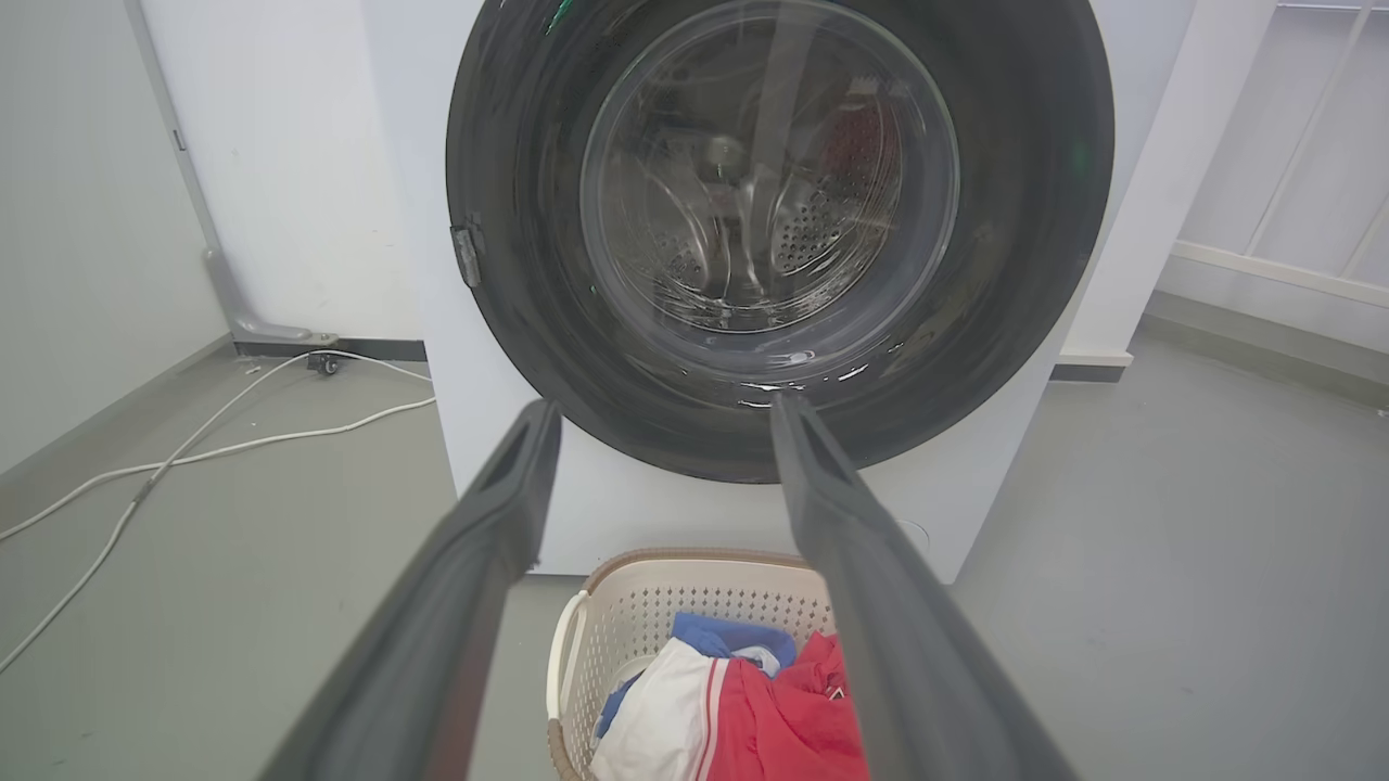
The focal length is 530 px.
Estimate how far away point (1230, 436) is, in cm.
101.8
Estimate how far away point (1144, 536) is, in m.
0.79
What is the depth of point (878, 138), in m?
0.44
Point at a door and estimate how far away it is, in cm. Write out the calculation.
Pixel: (1030, 217)
Edge pixels: (453, 241), (1094, 241)
Span in pixels = 1094 - 453 = 641 px
Actual span ~ 48.3 cm
Depth = focal length * actual span / span in pixels = 530 * 48.3 / 641 = 39.9 cm
